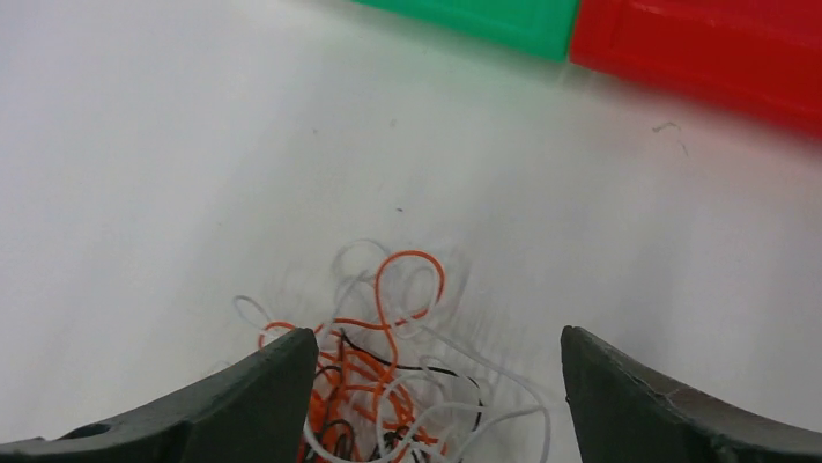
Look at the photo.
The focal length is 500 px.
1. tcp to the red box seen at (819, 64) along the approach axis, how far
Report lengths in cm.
7.4 cm more.
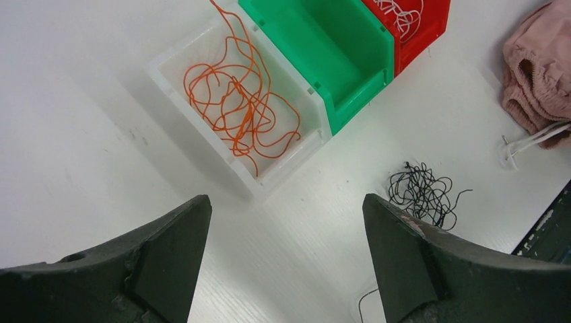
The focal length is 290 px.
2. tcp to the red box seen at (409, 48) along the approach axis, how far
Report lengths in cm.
27.9 cm more.
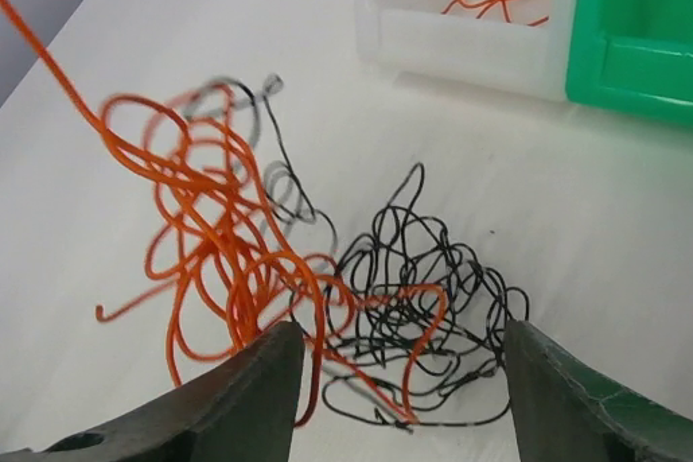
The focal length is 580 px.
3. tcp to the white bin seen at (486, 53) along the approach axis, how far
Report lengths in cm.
16.3 cm more.
